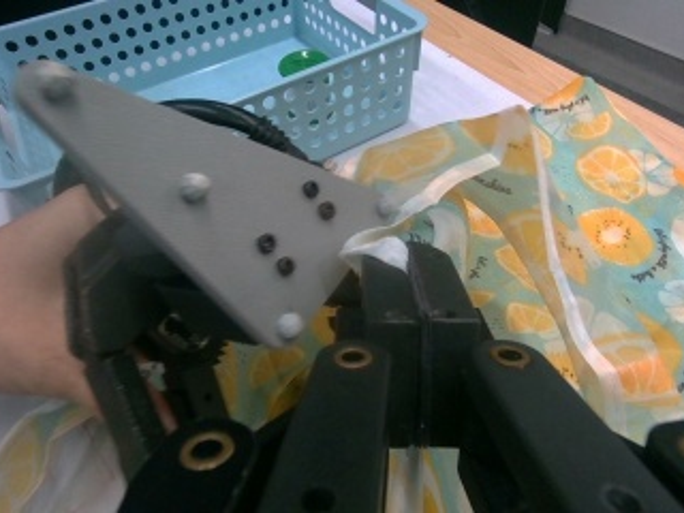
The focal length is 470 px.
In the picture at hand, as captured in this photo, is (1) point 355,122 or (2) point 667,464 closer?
(2) point 667,464

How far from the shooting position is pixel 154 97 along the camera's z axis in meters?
0.437

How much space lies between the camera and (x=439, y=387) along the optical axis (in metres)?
0.079

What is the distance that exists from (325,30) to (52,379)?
0.389m

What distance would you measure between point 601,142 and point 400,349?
0.327m

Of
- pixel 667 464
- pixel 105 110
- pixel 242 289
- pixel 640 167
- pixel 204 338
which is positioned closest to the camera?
pixel 667 464

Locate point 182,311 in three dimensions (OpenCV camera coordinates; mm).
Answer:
(-46, 16, 137)

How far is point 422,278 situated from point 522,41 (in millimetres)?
1426

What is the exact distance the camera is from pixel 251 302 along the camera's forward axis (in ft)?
0.385

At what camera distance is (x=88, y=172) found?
0.313ft

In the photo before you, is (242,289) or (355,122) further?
(355,122)

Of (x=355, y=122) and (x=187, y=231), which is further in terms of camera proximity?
(x=355, y=122)

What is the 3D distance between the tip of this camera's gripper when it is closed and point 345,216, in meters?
0.029

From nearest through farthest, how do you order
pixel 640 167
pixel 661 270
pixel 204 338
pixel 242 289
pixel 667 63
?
pixel 242 289 → pixel 204 338 → pixel 661 270 → pixel 640 167 → pixel 667 63

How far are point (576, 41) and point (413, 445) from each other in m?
1.937

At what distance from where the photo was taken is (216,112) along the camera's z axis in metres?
0.127

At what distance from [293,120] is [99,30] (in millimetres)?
219

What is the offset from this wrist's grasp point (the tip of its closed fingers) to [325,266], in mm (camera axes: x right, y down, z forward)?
(-18, -4, 22)

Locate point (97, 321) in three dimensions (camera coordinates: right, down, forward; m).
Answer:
(-0.067, 0.018, 0.130)

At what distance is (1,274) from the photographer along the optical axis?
164mm

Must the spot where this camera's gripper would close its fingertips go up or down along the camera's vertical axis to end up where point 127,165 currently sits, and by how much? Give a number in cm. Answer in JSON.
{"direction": "up", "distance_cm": 2.5}

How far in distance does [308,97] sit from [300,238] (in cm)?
20.7

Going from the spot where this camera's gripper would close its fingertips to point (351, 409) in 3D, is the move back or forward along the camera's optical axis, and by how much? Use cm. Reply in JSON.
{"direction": "back", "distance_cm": 5.1}

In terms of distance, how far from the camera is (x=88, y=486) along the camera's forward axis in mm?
227

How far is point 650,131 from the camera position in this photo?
0.378m

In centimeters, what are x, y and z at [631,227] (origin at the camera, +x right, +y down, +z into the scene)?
(18.7, -1.9, 29.1)

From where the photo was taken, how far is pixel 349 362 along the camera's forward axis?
0.240 ft
